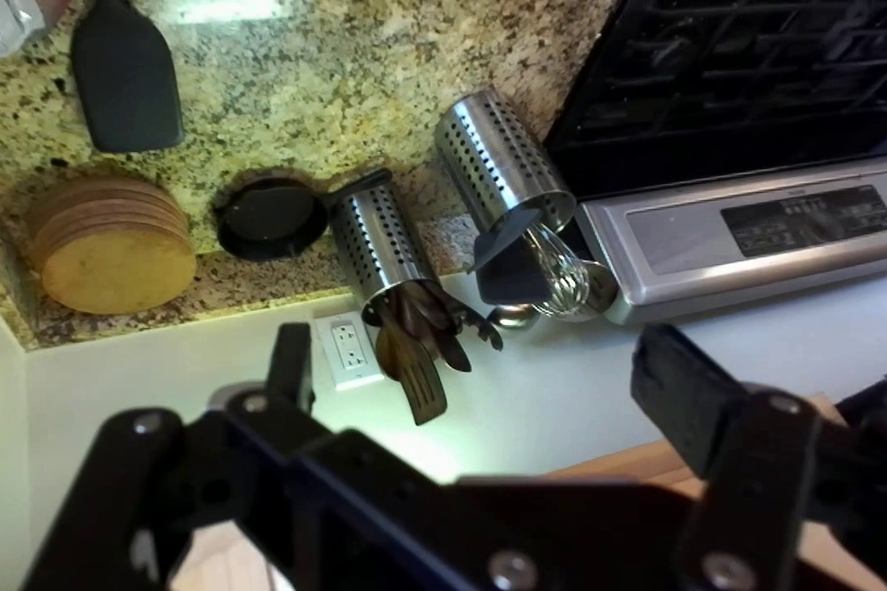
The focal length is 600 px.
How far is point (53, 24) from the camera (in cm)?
51.7
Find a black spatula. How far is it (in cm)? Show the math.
Location: (118, 52)
Edges: (76, 83), (173, 66)
Size in pixels = sqrt((173 - 76)**2 + (83 - 66)**2) = 98 px
Actual size ~ 9.4 cm
Depth = focal length * actual size / size in pixels = 600 * 9.4 / 98 = 57.6 cm
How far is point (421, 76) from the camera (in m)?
0.73
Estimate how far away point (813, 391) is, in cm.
97.5
